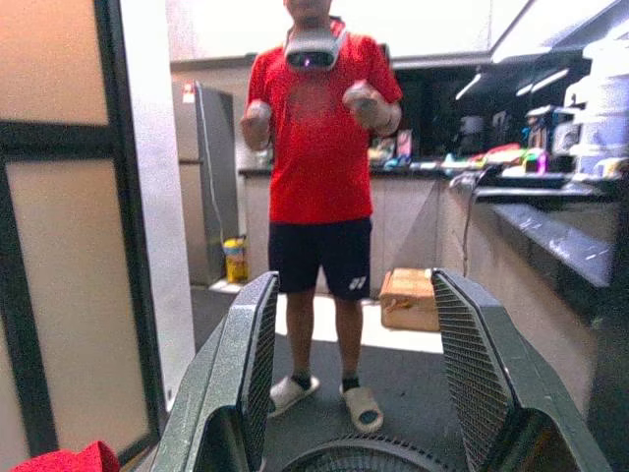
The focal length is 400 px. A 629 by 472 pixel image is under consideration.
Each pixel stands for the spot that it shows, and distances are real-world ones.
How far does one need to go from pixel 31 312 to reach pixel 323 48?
95.5 cm

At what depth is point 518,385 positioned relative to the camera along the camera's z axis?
0.229 ft

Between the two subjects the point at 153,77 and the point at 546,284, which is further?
the point at 153,77

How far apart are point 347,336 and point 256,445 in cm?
130.4

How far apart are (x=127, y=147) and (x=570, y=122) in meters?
1.418

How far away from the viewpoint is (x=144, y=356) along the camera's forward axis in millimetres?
1177

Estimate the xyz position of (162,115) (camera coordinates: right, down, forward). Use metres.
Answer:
(-0.459, -0.346, 1.190)

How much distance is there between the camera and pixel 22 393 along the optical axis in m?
0.874

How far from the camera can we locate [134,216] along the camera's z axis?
42.92 inches

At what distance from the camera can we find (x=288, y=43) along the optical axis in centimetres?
111.4

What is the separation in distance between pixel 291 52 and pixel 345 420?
45.10 inches

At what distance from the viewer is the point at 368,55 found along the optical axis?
1.147 metres

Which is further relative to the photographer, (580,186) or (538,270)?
(580,186)

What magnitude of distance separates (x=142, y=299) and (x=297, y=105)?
716 mm

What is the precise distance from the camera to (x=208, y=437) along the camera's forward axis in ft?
0.223

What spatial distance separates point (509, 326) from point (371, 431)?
4.311 feet

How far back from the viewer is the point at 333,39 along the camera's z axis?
1078mm

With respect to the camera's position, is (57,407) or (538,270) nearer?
(538,270)

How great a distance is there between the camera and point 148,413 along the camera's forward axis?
121.4cm

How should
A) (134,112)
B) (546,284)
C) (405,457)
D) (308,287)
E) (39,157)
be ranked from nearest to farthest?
(405,457)
(546,284)
(39,157)
(134,112)
(308,287)

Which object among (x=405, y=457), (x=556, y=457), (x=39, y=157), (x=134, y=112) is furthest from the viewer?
(x=134, y=112)

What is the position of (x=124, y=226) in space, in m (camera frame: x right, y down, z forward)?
(-0.523, -0.011, 1.084)

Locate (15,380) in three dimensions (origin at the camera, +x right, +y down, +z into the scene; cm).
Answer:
(-65.2, 32.4, 86.1)
